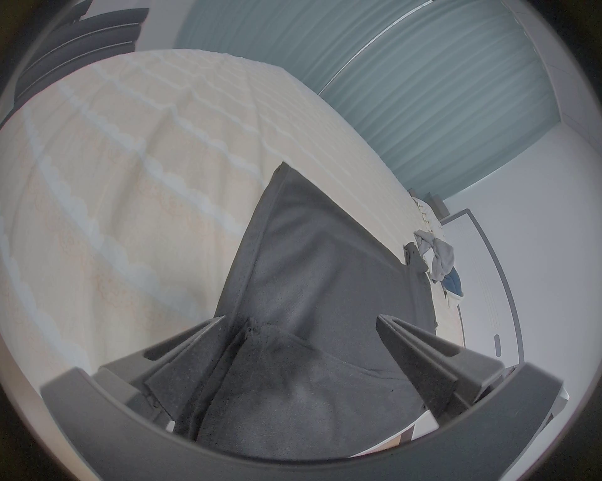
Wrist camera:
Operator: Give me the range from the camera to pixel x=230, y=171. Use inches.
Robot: 6.3 inches.
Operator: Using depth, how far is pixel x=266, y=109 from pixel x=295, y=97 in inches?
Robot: 12.5 inches
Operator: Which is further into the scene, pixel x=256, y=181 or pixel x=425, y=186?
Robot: Probably pixel x=425, y=186.
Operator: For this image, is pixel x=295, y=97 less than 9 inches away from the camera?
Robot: No.
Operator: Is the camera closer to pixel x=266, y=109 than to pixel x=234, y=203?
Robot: No.
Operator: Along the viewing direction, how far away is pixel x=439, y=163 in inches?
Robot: The depth is 49.5 inches.
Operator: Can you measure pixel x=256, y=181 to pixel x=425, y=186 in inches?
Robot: approx 81.5 inches
